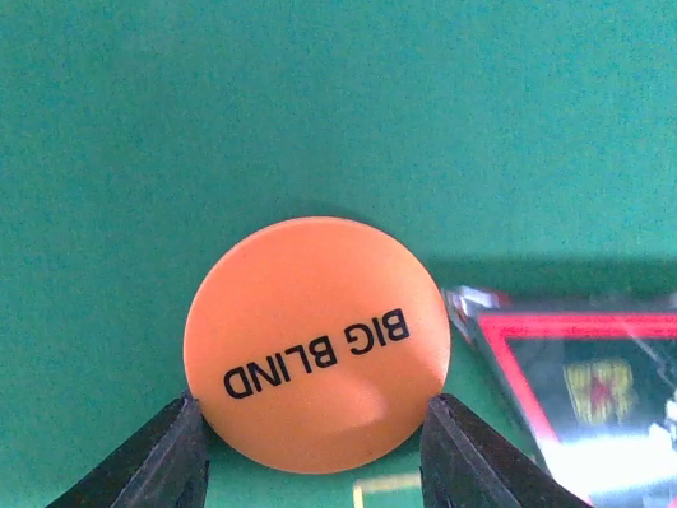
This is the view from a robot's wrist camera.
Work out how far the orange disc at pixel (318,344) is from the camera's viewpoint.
~8.8 cm
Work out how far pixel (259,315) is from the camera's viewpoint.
~8.6 cm
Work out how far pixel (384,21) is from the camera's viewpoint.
~8.7 cm
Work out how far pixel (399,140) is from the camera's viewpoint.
~9.0 cm
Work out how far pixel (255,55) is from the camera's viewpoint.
~8.6 cm
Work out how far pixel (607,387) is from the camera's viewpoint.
~8.9 cm
